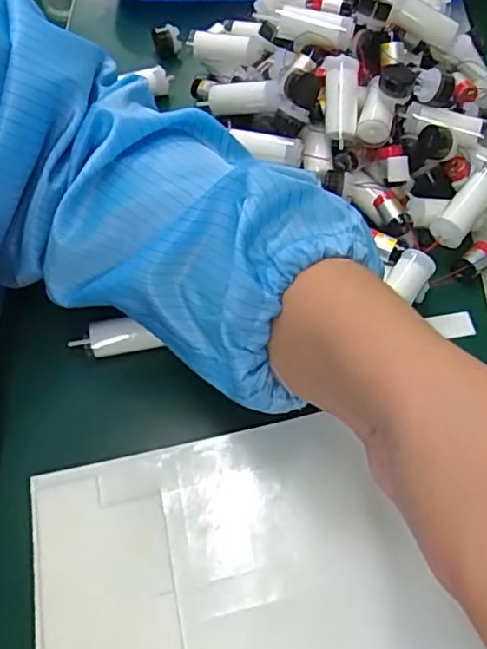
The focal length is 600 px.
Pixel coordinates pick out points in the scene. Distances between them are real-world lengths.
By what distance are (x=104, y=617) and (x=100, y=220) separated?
180 millimetres

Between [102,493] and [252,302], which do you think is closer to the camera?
[252,302]

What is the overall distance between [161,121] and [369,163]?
0.165 metres

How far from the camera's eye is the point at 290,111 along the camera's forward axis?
1.198ft

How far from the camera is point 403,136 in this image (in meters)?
0.382

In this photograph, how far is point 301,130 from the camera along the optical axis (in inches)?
14.86

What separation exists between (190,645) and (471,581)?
17.3 centimetres

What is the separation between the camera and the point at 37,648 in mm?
286

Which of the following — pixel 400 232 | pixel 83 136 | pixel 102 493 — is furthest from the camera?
pixel 400 232

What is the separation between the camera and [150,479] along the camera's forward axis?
0.319 meters

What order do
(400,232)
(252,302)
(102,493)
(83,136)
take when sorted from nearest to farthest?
1. (252,302)
2. (83,136)
3. (102,493)
4. (400,232)

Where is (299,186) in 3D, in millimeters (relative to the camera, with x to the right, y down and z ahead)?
(22, -54, 231)

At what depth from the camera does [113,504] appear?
31.3 centimetres

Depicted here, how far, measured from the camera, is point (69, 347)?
1.129 feet

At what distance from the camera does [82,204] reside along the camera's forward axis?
280 mm

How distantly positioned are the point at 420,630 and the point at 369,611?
24 millimetres

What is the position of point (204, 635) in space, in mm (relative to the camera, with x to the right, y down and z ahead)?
(-17, 141, 289)

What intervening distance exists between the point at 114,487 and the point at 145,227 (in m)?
0.136

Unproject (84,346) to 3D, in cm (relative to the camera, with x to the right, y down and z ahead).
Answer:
(-8.7, 1.1, 34.4)

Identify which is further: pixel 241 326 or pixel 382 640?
pixel 382 640

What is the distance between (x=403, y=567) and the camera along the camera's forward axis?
290 mm

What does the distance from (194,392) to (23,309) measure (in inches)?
4.19

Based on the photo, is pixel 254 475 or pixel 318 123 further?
pixel 318 123
